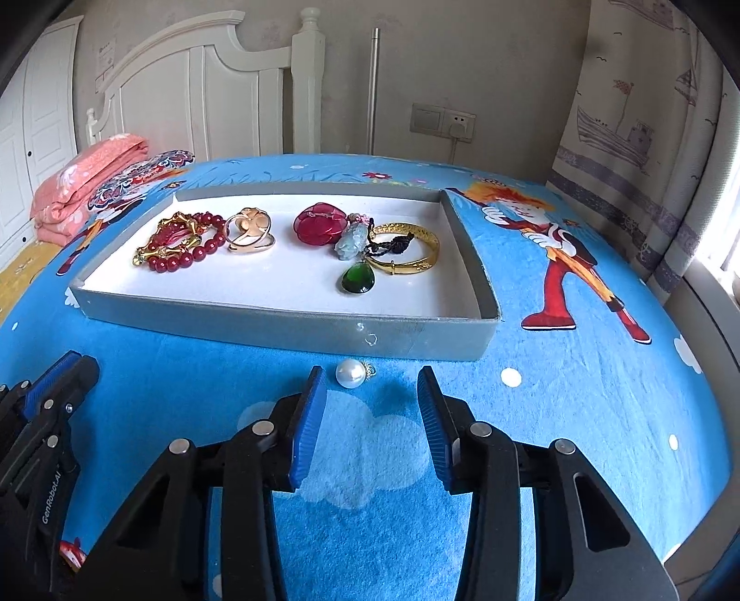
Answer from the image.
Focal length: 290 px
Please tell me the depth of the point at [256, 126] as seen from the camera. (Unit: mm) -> about 709 millimeters
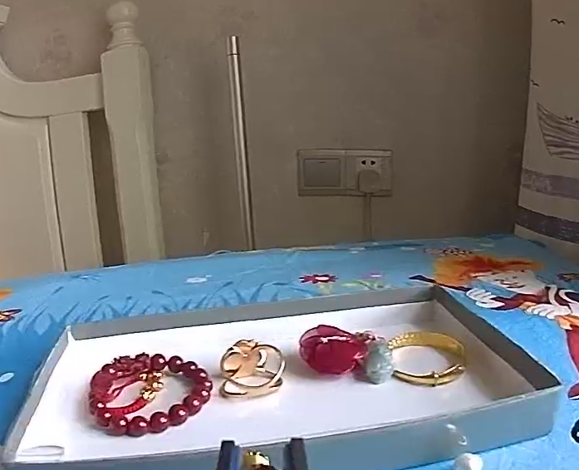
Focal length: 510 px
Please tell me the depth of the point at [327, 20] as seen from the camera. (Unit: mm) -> about 893 millimeters
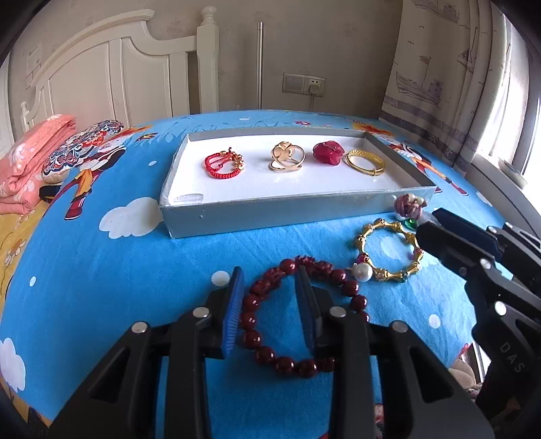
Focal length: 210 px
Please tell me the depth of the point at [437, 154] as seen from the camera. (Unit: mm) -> about 466 millimeters
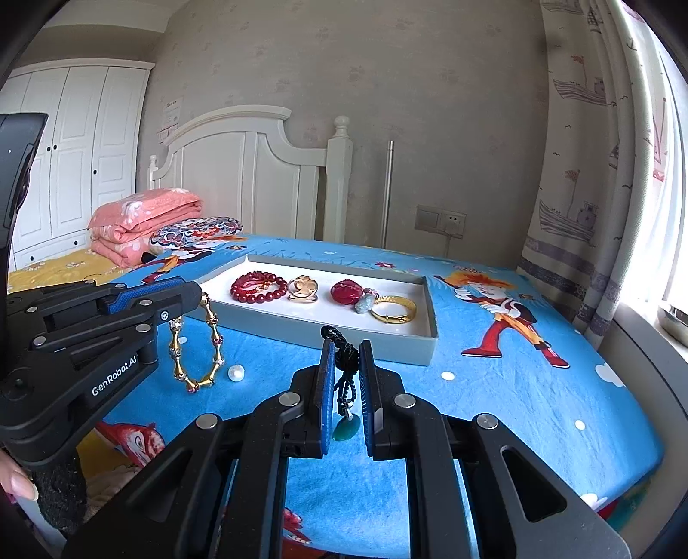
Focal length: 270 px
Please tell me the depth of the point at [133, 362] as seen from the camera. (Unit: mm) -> about 77 millimeters
